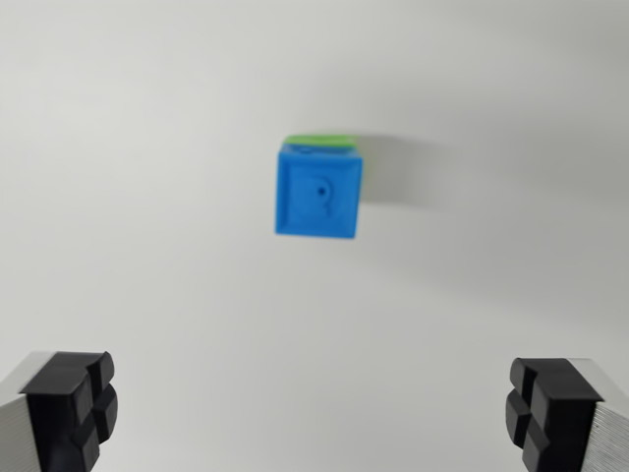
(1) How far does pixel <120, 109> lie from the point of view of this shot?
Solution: 40 cm
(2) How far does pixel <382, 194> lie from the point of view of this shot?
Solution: 42 cm
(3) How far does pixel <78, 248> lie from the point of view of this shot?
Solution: 44 cm
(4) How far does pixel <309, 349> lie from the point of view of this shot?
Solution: 46 cm
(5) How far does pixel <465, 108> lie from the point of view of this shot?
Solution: 40 cm
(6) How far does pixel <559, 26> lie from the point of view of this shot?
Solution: 38 cm
